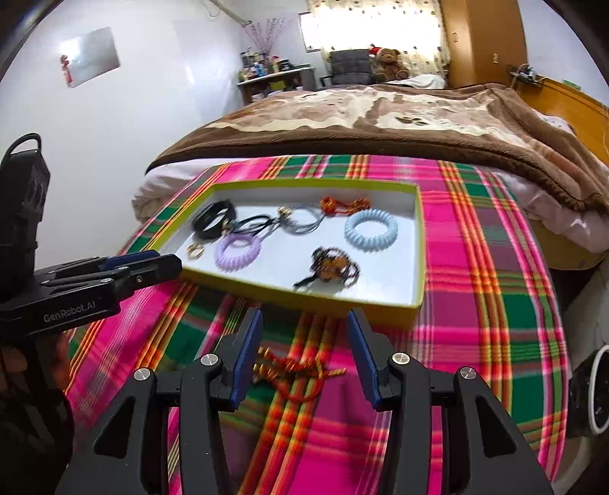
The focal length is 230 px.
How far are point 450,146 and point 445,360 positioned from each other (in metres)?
0.451

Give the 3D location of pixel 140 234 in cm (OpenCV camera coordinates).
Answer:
(-27.2, -3.6, 32.6)

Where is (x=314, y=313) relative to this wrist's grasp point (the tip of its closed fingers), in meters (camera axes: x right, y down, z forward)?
(0.008, 0.007, 0.048)

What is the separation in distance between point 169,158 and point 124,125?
87.6 centimetres

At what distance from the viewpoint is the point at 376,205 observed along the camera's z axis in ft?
0.814

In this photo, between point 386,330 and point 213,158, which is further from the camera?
point 213,158

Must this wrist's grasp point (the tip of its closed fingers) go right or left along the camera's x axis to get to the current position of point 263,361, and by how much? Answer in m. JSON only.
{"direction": "left", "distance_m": 0.028}

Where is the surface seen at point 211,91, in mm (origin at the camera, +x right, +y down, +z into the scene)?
(-831, -1493, 1627)

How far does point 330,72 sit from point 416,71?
0.927m

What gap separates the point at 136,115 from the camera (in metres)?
1.042

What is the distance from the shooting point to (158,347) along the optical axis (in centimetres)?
17.9

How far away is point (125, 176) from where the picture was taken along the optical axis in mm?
1100

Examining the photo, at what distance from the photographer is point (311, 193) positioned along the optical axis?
0.902ft

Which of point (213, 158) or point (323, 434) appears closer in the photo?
point (323, 434)

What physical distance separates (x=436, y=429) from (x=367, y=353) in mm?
95

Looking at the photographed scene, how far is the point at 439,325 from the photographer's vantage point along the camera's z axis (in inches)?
5.83

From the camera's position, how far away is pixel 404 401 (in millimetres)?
55

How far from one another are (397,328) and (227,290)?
0.145 m

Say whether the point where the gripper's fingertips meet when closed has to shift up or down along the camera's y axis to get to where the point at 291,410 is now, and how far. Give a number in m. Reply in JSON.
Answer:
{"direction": "down", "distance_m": 0.065}

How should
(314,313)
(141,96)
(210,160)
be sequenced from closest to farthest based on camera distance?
(314,313), (210,160), (141,96)

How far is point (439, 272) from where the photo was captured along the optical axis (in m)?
0.180

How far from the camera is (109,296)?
0.090 meters

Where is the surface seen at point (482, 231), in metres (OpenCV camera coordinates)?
(0.195, -0.026, 0.199)

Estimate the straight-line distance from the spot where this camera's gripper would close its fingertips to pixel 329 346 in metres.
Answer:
0.045

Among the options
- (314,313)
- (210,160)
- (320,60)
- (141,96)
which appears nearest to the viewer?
(314,313)

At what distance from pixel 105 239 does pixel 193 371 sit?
1481 mm

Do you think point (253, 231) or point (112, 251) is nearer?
point (253, 231)
